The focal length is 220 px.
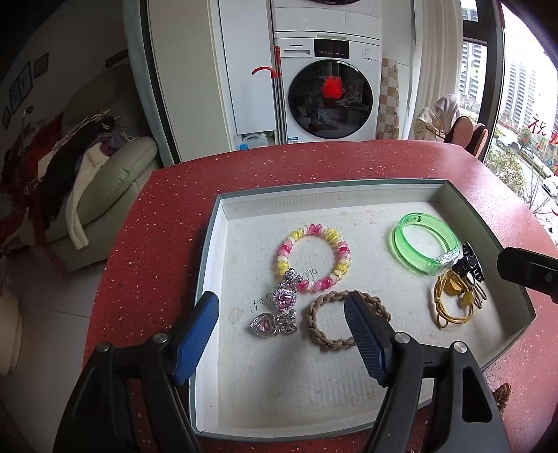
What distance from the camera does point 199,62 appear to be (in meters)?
0.597

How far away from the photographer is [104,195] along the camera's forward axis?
592 millimetres

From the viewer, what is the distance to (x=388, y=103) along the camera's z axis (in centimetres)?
105.0

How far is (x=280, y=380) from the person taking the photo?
12.3cm

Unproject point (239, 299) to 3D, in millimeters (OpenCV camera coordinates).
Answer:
(-34, 50, 170)

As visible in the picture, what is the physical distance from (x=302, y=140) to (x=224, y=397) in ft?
4.217

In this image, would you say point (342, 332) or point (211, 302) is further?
point (342, 332)

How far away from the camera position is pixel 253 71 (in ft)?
2.396

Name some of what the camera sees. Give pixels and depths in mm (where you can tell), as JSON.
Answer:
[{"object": "pink-and-yellow spiral bracelet", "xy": [314, 258]}, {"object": "braided tan hair tie", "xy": [327, 334]}, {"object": "red speckled table", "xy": [146, 236], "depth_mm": 241}, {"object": "shallow white-lined tray", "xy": [407, 296], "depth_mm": 155}]

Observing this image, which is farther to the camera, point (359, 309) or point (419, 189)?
point (419, 189)

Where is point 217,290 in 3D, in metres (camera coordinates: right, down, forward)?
(-0.053, 0.044, 0.172)

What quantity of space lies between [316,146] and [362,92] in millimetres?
984

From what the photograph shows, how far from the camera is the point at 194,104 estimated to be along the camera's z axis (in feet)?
2.406

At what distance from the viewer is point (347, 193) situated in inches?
8.89

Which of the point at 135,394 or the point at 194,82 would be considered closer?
the point at 135,394

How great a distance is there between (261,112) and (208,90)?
43.6cm

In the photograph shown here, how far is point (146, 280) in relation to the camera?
0.634 ft

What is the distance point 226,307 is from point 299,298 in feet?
0.195
